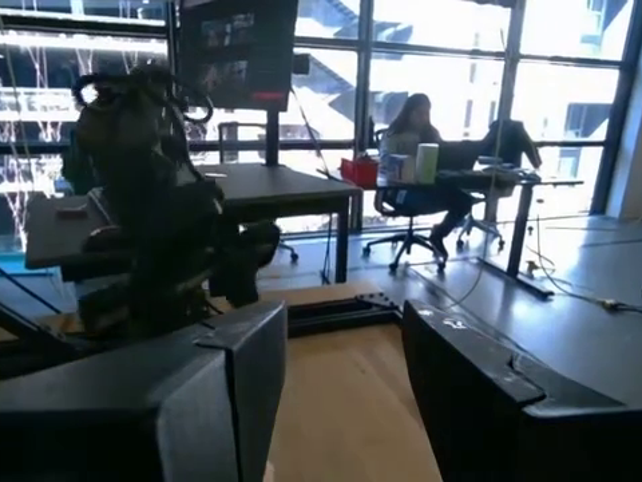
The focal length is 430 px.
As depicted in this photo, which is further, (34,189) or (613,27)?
(613,27)

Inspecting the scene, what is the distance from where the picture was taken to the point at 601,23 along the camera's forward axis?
4.232 metres

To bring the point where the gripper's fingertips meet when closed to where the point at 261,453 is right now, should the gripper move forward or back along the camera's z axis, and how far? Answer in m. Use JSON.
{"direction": "back", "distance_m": 0.032}

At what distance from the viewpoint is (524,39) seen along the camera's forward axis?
13.124ft

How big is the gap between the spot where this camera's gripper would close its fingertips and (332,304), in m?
0.670

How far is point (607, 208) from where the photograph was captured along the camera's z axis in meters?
4.905

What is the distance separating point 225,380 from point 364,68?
3730 mm

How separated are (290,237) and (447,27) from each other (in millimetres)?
2201

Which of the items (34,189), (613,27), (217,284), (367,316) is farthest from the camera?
(613,27)

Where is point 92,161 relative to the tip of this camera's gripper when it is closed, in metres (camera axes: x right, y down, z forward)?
(-0.190, -0.082, 0.230)

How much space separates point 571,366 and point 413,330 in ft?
8.144

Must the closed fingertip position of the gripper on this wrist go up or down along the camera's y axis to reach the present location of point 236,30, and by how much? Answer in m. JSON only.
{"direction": "up", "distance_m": 0.577}

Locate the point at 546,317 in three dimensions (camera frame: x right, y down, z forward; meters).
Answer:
(1.367, 0.468, 2.656)

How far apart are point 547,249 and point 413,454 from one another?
3952mm

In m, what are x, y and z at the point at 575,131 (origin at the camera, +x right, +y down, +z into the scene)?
(2.616, -1.120, 4.503)

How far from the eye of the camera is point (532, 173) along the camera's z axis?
3.017 meters

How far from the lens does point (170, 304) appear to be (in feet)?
1.098

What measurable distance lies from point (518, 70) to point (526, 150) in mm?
1057

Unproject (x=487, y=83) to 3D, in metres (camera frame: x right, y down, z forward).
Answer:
(1.498, -1.417, 3.939)

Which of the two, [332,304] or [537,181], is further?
[537,181]

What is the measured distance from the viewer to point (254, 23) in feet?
3.587

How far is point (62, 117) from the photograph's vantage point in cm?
304.8

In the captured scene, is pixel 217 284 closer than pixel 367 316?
Yes

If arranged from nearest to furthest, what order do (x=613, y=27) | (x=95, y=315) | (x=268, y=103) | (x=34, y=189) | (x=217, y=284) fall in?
1. (x=95, y=315)
2. (x=217, y=284)
3. (x=268, y=103)
4. (x=34, y=189)
5. (x=613, y=27)

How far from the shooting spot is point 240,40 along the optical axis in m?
1.136

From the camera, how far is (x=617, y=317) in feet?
8.802

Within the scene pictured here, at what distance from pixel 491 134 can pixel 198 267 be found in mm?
3490
